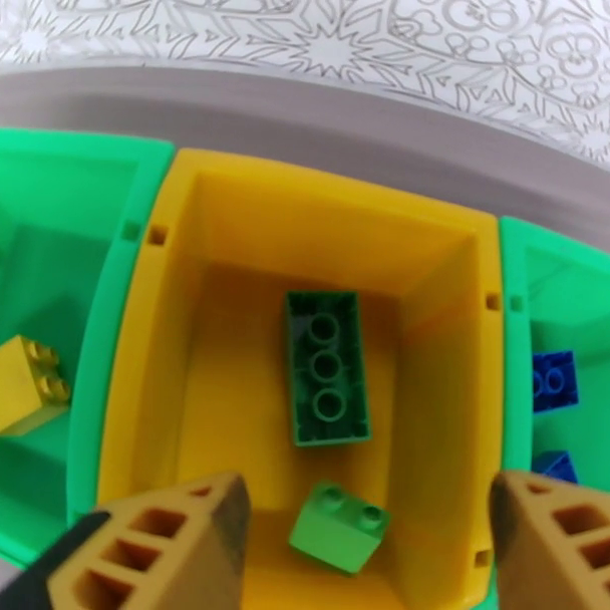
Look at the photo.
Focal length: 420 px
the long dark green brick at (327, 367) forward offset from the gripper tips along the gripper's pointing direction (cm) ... 8.2
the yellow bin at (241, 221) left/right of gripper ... left
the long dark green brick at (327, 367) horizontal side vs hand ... left
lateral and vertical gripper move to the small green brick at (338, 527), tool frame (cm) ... 1.1 to the left, then 6.7 down
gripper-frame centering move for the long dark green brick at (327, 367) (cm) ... 1.6 to the left, then 2.4 down
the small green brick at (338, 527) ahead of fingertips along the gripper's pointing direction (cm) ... 3.0
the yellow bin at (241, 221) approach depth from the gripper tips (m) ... 0.091
